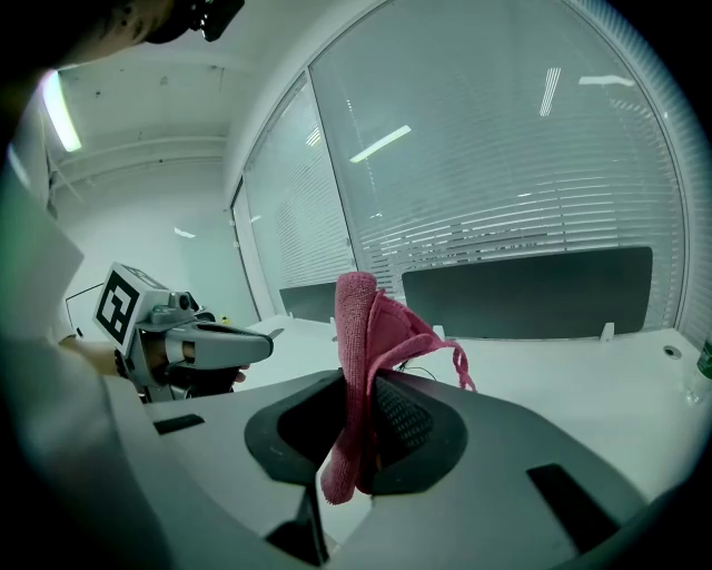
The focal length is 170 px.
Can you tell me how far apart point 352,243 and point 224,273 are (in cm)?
224.9

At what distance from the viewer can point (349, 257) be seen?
744mm

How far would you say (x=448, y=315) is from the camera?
0.506 metres

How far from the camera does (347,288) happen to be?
4.45 inches

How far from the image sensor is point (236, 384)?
1.684 feet

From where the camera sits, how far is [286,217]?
3.403ft

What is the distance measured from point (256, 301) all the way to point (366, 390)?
2.580m

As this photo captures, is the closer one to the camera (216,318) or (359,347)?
(359,347)

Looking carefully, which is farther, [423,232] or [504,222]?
[423,232]

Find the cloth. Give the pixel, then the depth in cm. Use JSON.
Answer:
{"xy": [364, 335], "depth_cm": 10.2}

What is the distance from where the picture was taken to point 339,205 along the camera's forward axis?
703 mm

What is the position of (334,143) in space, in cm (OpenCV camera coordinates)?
(-12.1, -66.7, 63.8)

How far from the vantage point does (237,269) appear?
211.6cm

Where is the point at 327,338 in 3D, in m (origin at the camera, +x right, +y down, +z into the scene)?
(-0.158, 0.254, 0.782)

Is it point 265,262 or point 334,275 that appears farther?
point 265,262

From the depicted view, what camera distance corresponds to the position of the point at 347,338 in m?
0.102

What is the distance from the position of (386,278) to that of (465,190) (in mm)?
421

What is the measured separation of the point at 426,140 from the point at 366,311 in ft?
2.026
